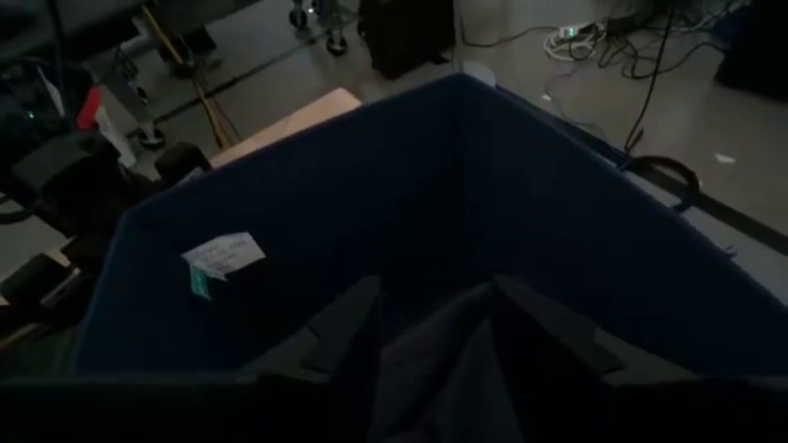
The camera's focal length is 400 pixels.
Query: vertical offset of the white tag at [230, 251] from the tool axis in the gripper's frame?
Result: The up/down move of the end effector in its own frame that lines it up with the white tag at [230, 251] is 7.2 cm down.
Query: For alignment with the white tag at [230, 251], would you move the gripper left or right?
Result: The white tag at [230, 251] is positioned to the gripper's left.
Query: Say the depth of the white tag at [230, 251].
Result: Relative to the camera, the white tag at [230, 251] sits at a depth of 30.7 cm.
